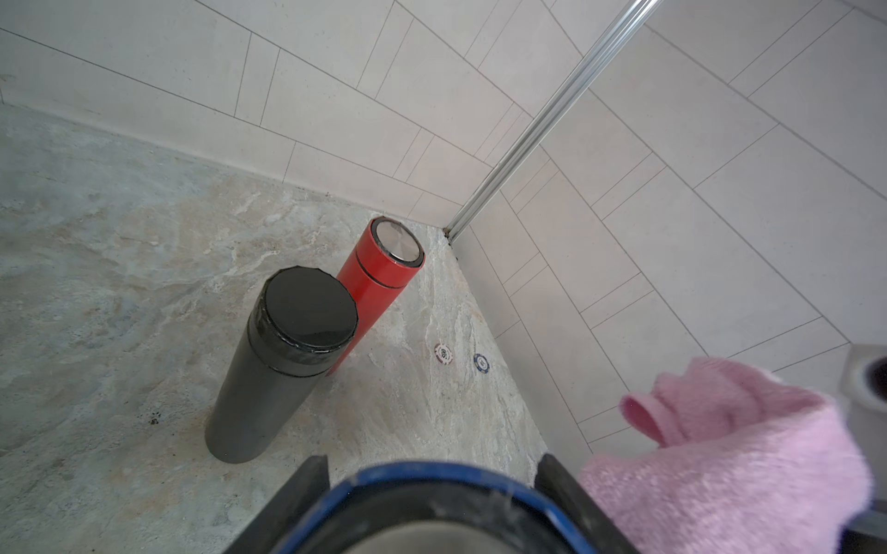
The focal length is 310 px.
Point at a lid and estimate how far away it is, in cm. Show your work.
Location: (309, 303)
Opposite edges: (281, 269), (339, 346)
Span in the image = sqrt((339 - 281)^2 + (346 - 269)^2) = 96 px
Actual span: about 6.0 cm
Depth = focal length * actual span / span in the image = 310 * 6.0 / 96 = 19.4 cm
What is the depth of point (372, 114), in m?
0.562
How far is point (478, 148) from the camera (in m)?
0.709
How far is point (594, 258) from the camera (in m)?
0.614
